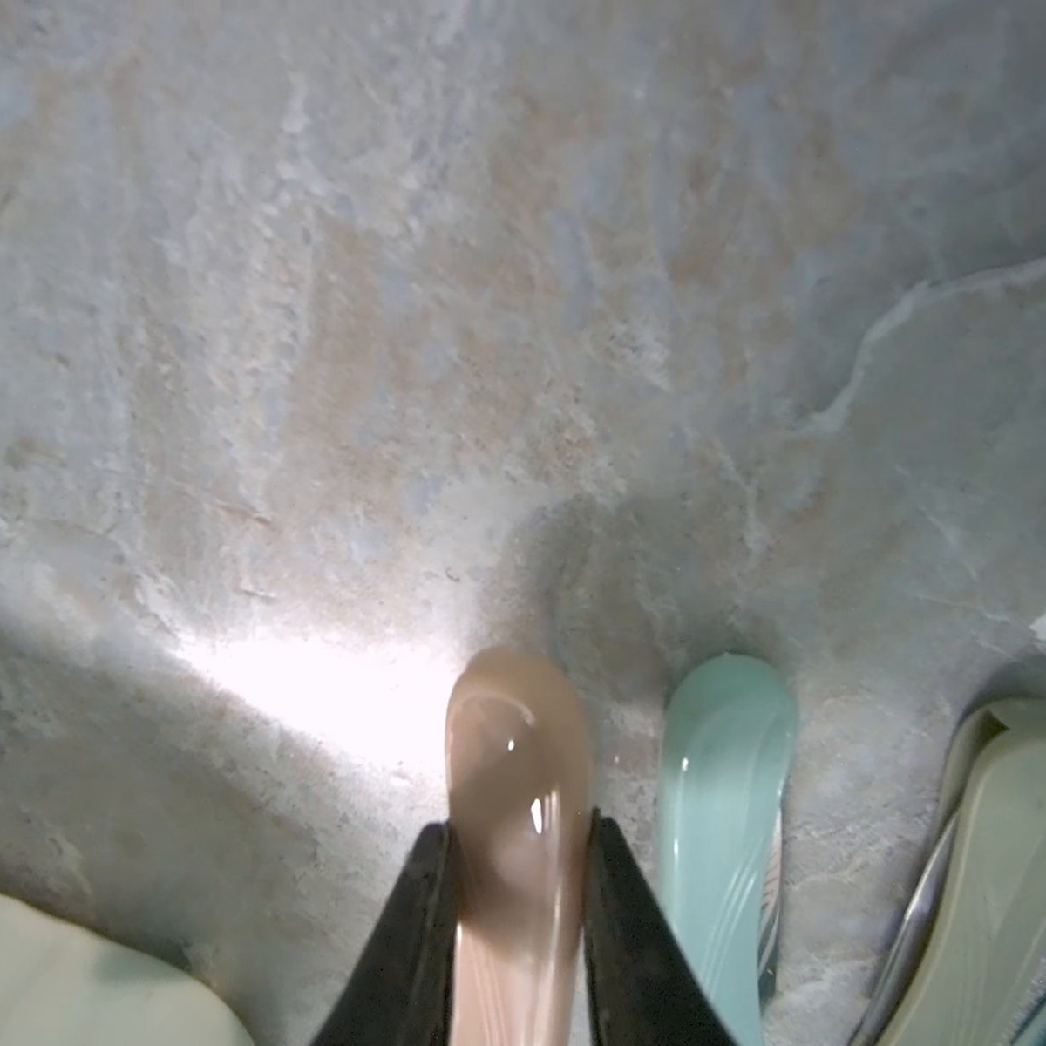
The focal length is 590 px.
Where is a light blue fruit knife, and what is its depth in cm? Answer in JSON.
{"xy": [732, 716], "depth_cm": 10.6}
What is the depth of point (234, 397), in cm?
10.1
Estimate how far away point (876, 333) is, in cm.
9.3
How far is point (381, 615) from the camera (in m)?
0.113
